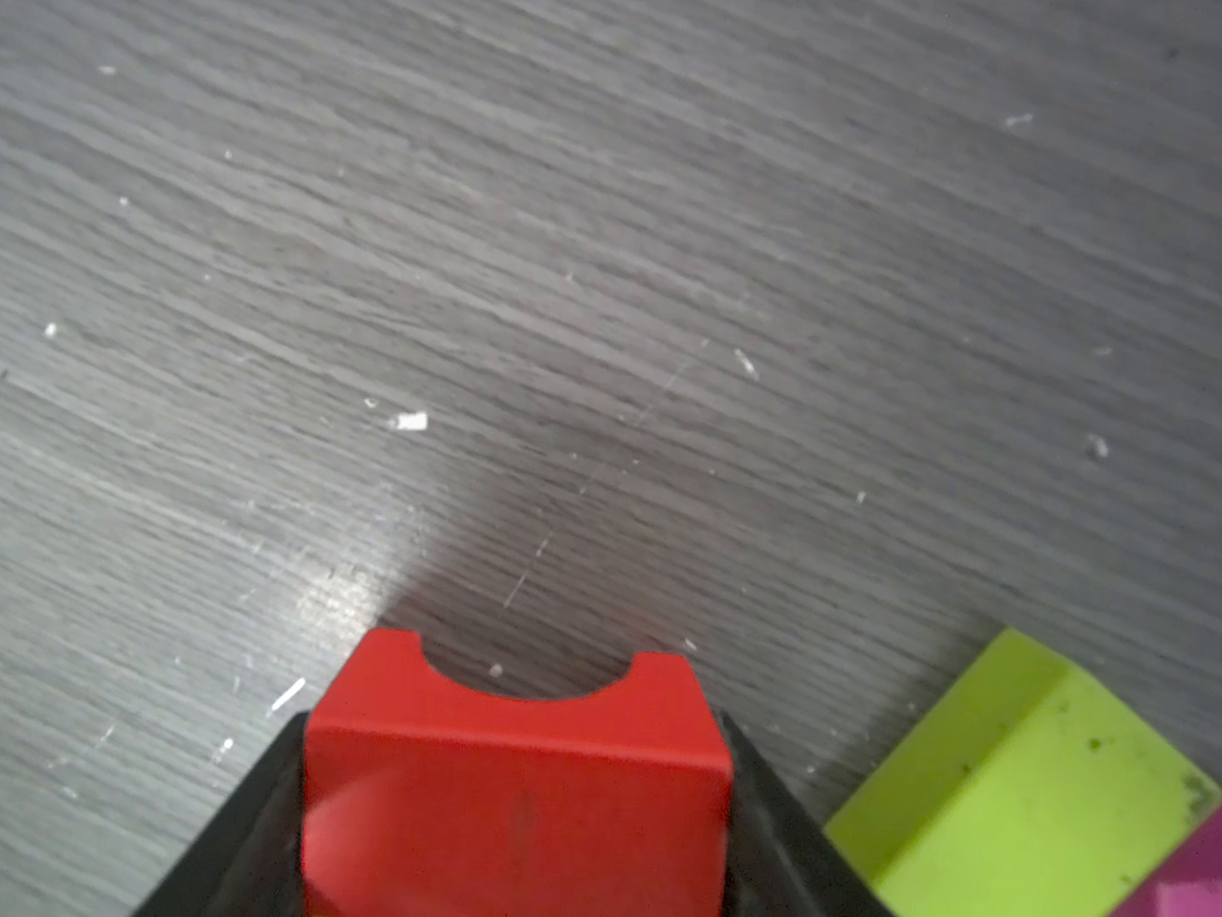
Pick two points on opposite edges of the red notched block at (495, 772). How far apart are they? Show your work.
True size ≈ 5.7 cm
Opposite edges: (305, 772), (732, 772)
Apparent size = 732 - 305 = 427 px
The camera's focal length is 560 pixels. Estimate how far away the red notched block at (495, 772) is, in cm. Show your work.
Depth = focal length * true size / apparent size = 560 * 5.7 / 427 = 7.5 cm
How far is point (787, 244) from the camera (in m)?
0.094
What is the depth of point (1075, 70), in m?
0.088
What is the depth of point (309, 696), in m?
0.108
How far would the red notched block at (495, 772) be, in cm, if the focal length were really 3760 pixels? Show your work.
Depth = focal length * true size / apparent size = 3760 * 5.7 / 427 = 50.2 cm
